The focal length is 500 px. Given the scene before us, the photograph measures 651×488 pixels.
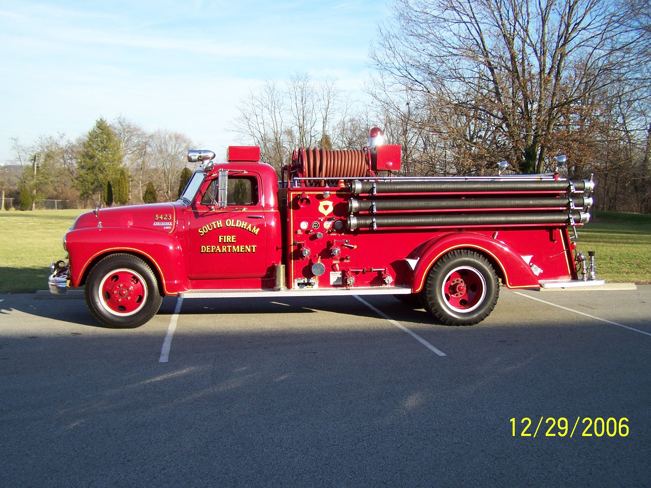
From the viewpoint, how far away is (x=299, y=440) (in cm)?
379

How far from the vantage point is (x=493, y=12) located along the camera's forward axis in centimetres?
1775

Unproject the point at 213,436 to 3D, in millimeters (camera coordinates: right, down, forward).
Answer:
(-854, 1467, 3842)

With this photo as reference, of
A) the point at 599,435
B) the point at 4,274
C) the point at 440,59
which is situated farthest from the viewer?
the point at 440,59

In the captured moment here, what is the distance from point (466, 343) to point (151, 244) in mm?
4325

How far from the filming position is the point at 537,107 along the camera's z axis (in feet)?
57.4

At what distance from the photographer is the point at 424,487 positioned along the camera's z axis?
10.5 ft

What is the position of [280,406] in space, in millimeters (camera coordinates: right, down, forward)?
(-392, 1415, 4402)

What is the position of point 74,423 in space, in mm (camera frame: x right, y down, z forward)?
(-2006, 1434, 4035)

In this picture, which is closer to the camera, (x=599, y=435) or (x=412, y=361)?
(x=599, y=435)

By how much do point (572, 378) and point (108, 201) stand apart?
53862mm

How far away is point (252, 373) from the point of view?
205 inches

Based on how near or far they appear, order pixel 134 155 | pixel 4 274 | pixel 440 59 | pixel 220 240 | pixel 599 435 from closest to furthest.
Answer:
pixel 599 435, pixel 220 240, pixel 4 274, pixel 440 59, pixel 134 155

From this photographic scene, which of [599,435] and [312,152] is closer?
[599,435]

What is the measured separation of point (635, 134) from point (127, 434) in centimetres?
2331

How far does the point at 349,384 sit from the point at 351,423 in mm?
875

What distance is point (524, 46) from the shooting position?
1761cm

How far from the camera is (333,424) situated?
4.05 metres

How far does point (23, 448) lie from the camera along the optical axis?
362 cm

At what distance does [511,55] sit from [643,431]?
16.2m

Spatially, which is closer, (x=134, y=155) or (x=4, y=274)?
(x=4, y=274)

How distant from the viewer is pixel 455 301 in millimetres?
7336

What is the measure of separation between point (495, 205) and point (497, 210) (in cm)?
11
